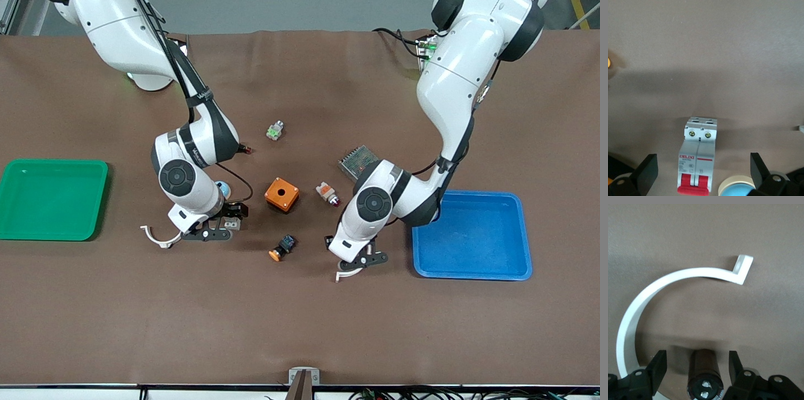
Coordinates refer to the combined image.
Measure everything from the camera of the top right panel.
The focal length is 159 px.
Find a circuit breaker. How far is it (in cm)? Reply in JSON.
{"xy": [698, 157], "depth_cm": 15.8}
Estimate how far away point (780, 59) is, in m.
0.193
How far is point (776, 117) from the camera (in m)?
0.210
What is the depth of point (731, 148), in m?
0.223
